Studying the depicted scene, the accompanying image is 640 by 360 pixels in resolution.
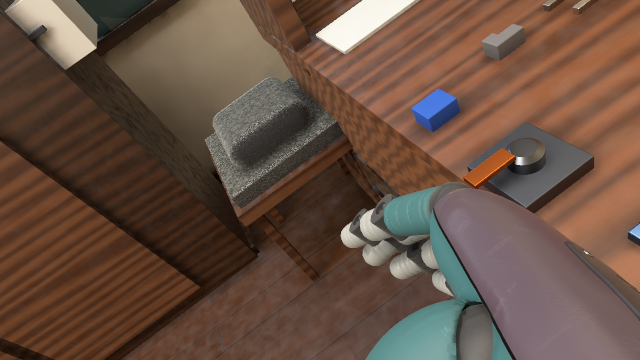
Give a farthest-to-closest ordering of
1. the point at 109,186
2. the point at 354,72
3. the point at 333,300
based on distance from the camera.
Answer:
the point at 333,300 > the point at 109,186 > the point at 354,72

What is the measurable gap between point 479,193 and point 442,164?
0.48 metres

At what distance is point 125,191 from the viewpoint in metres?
1.34

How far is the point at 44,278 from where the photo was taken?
1.35 m

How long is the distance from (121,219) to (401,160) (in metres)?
1.02

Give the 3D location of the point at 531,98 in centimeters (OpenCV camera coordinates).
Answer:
(30.5, -11.8, 59.1)

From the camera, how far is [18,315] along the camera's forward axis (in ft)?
4.53

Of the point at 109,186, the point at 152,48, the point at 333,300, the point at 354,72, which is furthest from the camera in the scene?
the point at 152,48

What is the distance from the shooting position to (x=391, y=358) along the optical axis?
0.10 metres

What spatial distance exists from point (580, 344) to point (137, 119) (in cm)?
156.7

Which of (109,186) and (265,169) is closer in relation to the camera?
(265,169)

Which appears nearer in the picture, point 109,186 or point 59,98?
point 59,98

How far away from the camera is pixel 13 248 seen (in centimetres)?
125.8

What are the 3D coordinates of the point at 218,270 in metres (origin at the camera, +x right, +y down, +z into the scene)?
(-0.417, 0.372, 1.680)

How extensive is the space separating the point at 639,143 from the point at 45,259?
1542 mm

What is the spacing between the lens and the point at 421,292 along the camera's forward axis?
131.2 centimetres

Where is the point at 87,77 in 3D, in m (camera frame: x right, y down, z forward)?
(-0.714, -0.315, 1.256)

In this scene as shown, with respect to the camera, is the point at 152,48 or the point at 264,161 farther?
the point at 152,48

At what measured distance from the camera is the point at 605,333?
72 mm

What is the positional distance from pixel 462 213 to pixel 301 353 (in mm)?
1372

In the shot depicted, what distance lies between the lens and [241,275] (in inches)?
67.38

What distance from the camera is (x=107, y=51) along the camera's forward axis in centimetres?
165.8

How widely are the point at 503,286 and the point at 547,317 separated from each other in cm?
1.2
